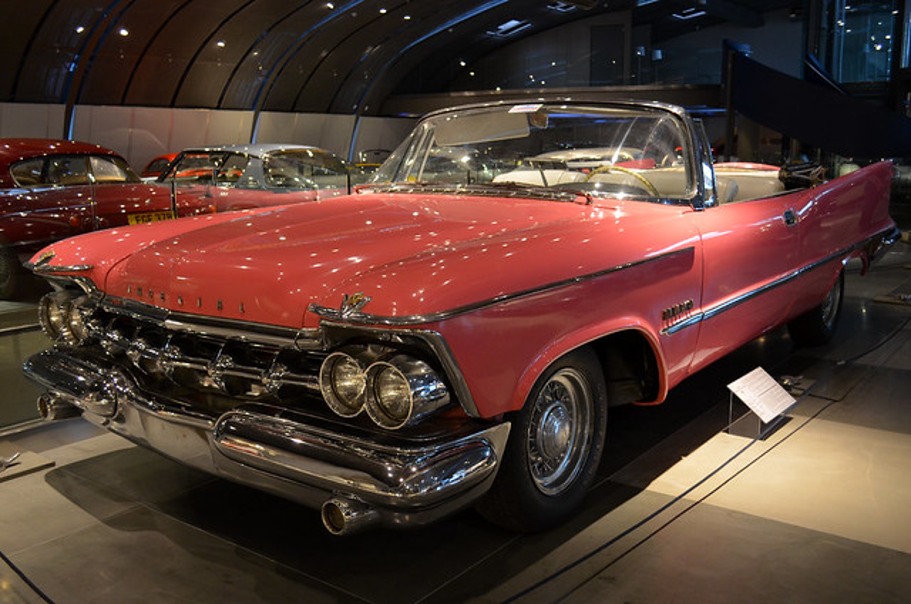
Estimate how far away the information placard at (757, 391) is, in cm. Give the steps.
Edge pixels: (741, 376), (782, 415)
Actual span ≈ 25.4 cm
Span in the image = √((782 - 741)² + (415 - 376)²) = 57 px
Focal length ≈ 810 px
Distance from the camera = focal length · actual span / span in the image = 810 · 25.4 / 57 = 360.9 cm
